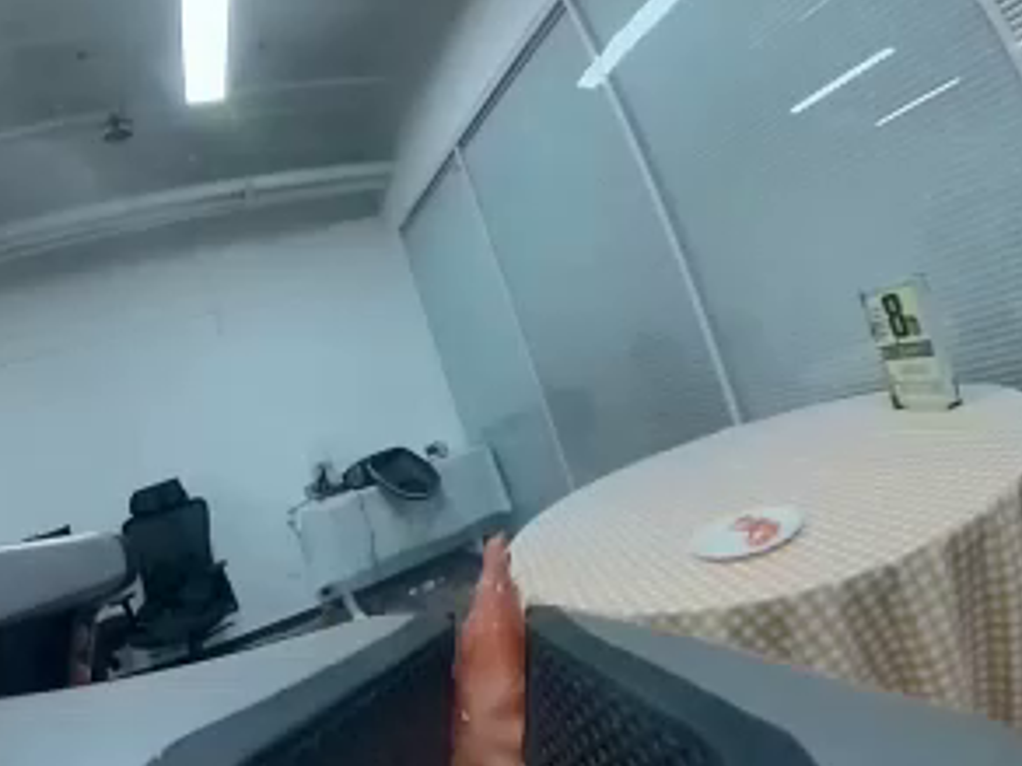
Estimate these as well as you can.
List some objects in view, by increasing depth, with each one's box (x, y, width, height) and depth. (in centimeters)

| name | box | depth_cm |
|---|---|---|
| white plate | [690, 504, 115, 59] | 65.4 |
| table sign card | [861, 280, 101, 129] | 84.2 |
| black office chair | [122, 479, 116, 175] | 237.7 |

